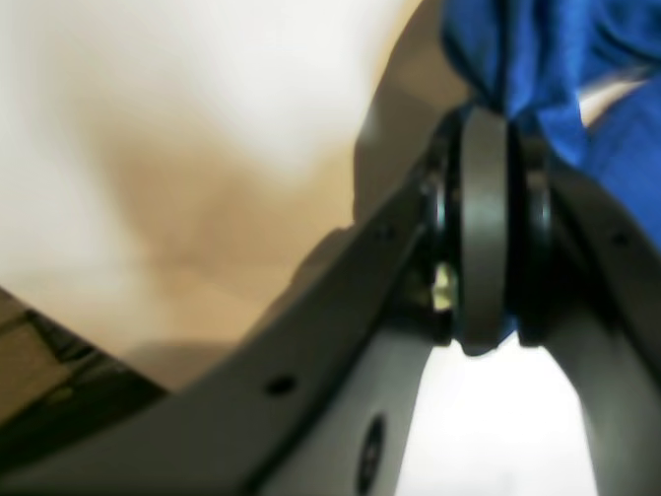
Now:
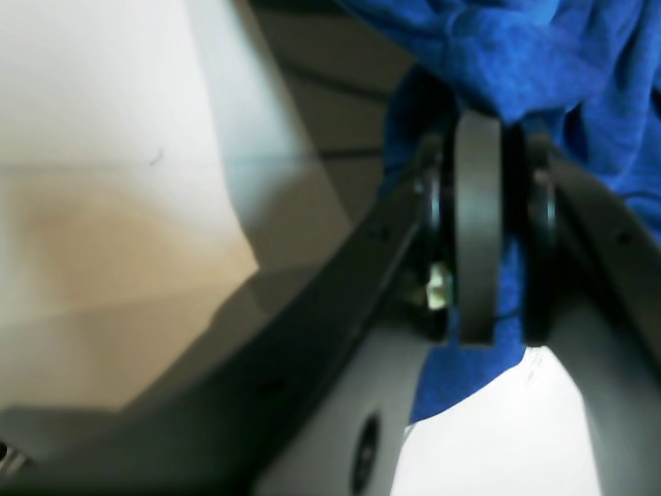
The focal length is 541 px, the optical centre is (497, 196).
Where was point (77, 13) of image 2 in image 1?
[362, 90]
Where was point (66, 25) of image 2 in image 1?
[354, 102]
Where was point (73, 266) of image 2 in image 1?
hidden
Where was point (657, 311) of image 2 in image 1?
on the gripper
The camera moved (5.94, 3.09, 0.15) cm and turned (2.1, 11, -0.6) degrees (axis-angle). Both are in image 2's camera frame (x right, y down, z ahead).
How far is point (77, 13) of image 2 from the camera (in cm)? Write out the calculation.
Same point in image 1: (362, 90)
Lens distortion: small
Corrected for the turn = (362, 90) rotated by (-2.1, -11, 0.6) degrees = (247, 102)
Parallax in x = 247 − 77 = 170 px
Pixels from centre = 247 − 497 = -250 px
Depth = (focal length × move right − pixels from centre × move ahead) / parallax = (541 × 5.94 − (-250) × 0.15) / 170 = (3213.54 − (-37.5)) / 170 = 3251.04 / 170 = 19.1 cm
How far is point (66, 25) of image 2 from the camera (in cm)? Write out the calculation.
Same point in image 1: (354, 102)
Lens distortion: small
Corrected for the turn = (354, 102) rotated by (-2.1, -11, 0.6) degrees = (238, 114)
Parallax in x = 238 − 66 = 172 px
Pixels from centre = 238 − 497 = -259 px
Depth = (focal length × move right − pixels from centre × move ahead) / parallax = (541 × 5.94 − (-259) × 0.15) / 172 = (3213.54 − (-38.85)) / 172 = 3252.39 / 172 = 18.9 cm
